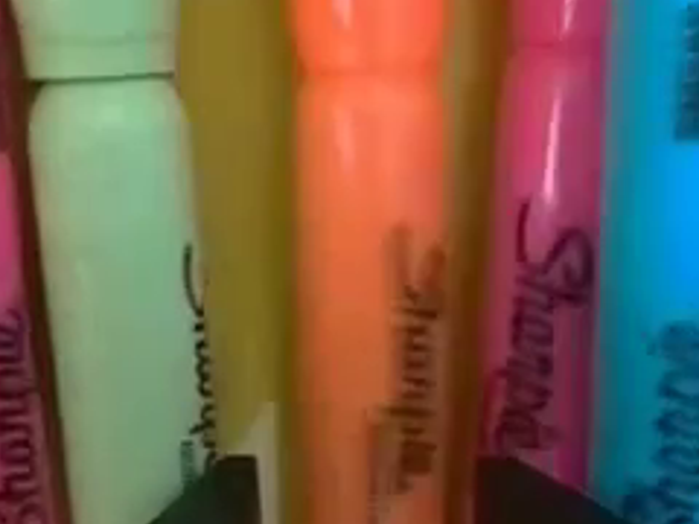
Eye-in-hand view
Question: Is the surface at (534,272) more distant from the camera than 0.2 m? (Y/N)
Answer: N

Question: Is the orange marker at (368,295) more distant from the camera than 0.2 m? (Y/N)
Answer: N

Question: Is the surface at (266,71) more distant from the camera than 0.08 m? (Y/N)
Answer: Y

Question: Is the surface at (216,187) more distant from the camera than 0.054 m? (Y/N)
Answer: Y

